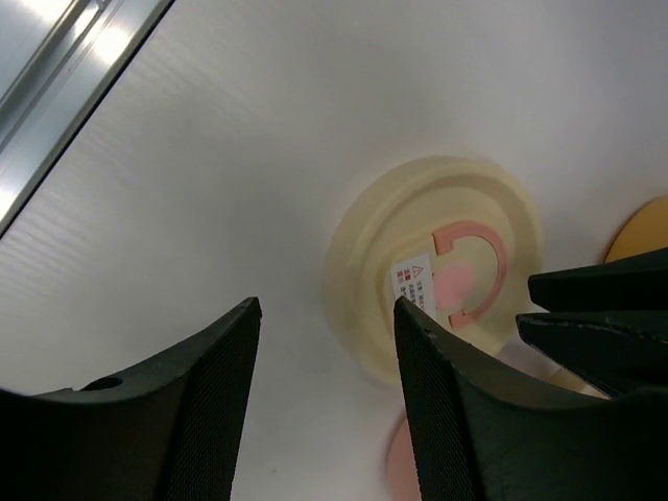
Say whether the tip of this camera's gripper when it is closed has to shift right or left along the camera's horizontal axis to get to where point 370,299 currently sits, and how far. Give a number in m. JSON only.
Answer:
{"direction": "right", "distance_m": 0.020}

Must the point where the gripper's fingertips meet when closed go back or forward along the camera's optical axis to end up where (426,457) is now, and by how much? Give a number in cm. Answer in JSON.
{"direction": "back", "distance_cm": 4.4}

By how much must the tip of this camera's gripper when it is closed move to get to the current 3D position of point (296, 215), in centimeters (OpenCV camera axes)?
(-1.2, -3.7, 2.6)

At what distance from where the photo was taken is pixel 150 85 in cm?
14.1

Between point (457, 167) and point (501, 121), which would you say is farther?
point (501, 121)

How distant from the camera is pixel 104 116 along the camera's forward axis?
139mm

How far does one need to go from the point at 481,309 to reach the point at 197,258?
5.54 inches

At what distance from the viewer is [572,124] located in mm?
218

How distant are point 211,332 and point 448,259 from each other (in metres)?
0.119

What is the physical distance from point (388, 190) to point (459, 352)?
9.8cm

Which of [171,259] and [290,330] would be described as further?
[290,330]

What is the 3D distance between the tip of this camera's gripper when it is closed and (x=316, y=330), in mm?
50

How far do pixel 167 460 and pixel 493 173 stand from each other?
17.5 cm

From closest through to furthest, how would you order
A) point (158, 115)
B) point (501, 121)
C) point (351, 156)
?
point (158, 115) → point (351, 156) → point (501, 121)

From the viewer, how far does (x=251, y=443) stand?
201 mm

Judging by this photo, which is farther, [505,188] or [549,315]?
[505,188]

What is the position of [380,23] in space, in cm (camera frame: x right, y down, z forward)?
(1.9, -9.3, 16.5)

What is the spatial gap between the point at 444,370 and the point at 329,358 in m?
0.120

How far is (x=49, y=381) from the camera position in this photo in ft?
0.518

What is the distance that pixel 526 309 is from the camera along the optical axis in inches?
8.97

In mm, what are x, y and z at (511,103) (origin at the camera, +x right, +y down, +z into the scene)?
(88, -74, 199)

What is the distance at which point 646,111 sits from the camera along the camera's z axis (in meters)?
0.236

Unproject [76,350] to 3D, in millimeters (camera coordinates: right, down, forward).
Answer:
(-100, 38, 158)

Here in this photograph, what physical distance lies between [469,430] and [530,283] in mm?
126

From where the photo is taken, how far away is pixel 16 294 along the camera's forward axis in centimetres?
14.5

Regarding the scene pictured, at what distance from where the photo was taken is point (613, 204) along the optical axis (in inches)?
9.78

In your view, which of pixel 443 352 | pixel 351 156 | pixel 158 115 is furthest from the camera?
pixel 351 156
